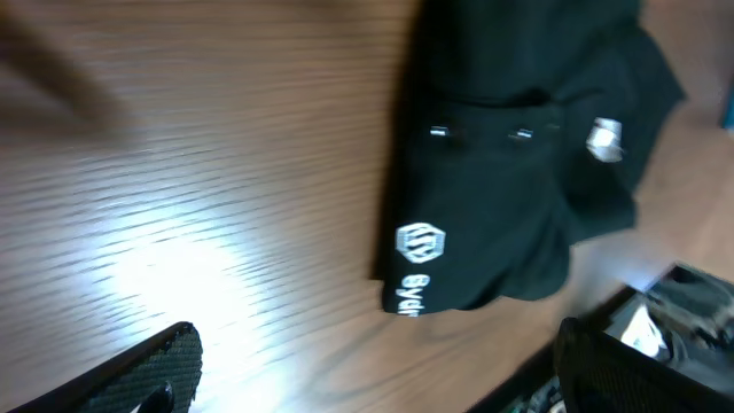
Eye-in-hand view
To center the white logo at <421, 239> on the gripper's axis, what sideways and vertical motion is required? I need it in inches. It's 1.1 in right and 1.0 in down in the gripper's frame.
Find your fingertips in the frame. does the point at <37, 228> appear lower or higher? In the frame, the point at <37, 228> appears higher than the fingertips.
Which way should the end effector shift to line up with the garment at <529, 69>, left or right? The answer is right.
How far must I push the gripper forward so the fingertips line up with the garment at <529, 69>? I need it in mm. About 118 mm along the axis.
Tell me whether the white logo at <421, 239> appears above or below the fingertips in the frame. In the frame, the white logo at <421, 239> is above the fingertips.
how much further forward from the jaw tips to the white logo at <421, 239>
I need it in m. 0.092 m or so.
